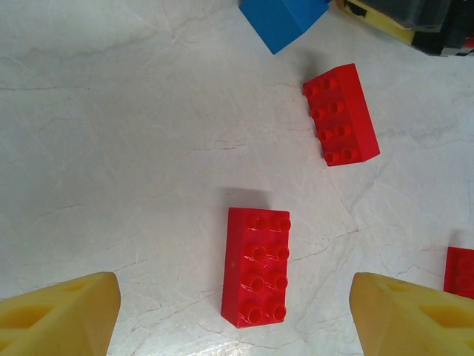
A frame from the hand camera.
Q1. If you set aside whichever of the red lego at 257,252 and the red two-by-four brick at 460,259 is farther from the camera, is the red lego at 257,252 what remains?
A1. Yes

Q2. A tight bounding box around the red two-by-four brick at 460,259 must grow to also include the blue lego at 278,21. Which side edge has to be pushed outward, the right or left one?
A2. Left

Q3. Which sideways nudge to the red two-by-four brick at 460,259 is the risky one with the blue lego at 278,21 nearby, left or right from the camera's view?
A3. Left

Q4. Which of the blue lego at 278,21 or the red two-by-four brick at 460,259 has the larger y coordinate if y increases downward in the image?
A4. The red two-by-four brick

